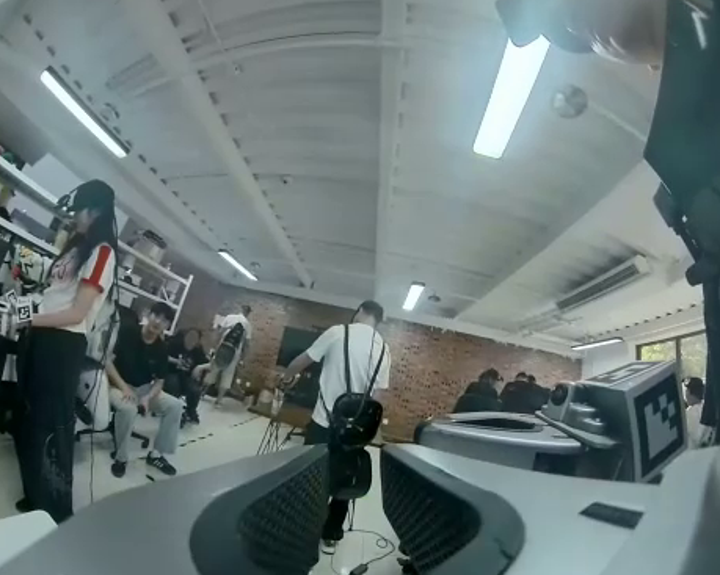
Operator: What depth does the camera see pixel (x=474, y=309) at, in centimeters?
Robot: Around 442.5 centimeters.
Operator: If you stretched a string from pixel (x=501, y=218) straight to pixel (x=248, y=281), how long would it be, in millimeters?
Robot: I'd say 5232 millimeters.
